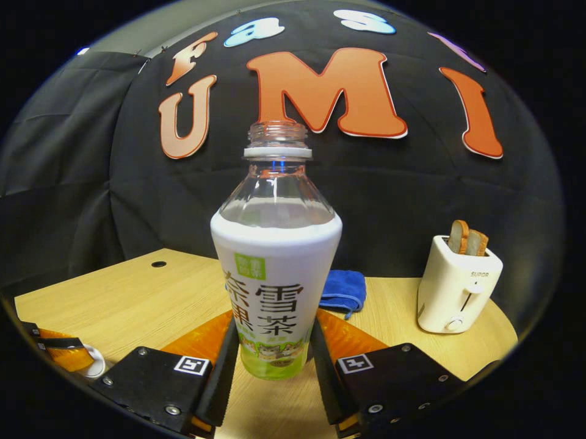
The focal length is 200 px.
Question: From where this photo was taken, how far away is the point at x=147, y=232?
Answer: 59.9cm.

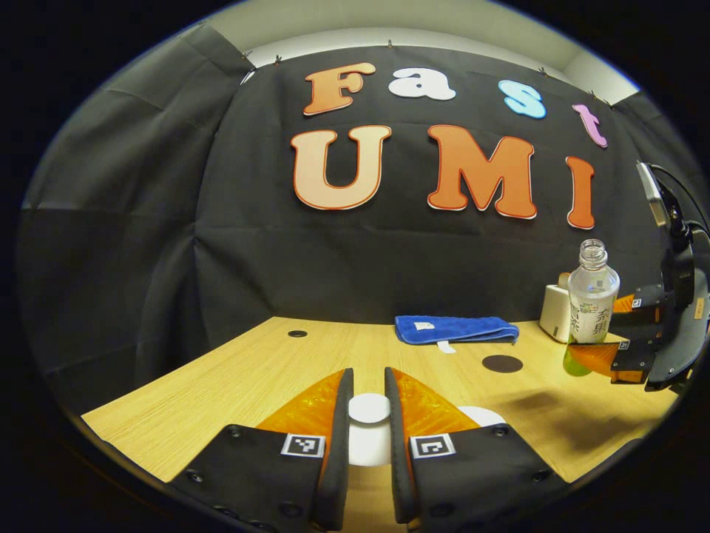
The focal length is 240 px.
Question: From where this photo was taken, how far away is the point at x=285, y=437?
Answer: 6.1cm.

